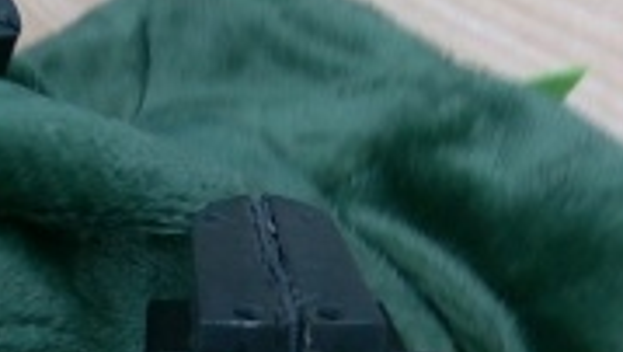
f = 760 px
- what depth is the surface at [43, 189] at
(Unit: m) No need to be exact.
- 0.12 meters
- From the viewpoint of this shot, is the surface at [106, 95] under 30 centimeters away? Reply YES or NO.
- YES
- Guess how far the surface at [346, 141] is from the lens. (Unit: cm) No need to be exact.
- 15 centimeters
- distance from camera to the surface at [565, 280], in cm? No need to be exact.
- 15 centimeters
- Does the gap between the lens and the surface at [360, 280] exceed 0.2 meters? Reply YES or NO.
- NO
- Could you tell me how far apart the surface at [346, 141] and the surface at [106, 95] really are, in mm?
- 68 millimeters
